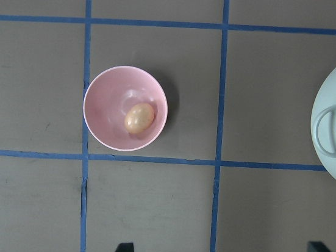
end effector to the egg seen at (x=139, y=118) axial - 32 centimetres
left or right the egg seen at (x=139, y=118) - left
